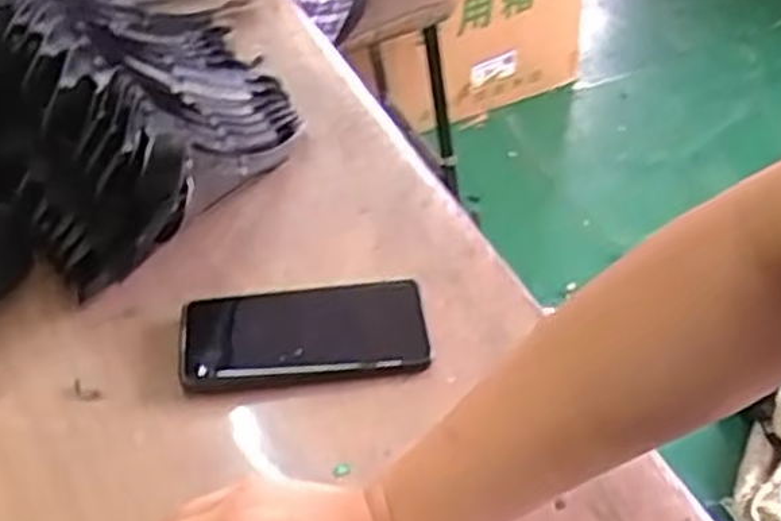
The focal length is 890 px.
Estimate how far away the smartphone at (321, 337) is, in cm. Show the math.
Edge pixels: (180, 350), (426, 323)
Actual span parallel to the image plane ≈ 16.6 cm
Apparent span = √((426 - 180)² + (350 - 323)²) = 247 px
Distance = focal length · actual span / apparent span = 890 · 16.6 / 247 = 59.8 cm
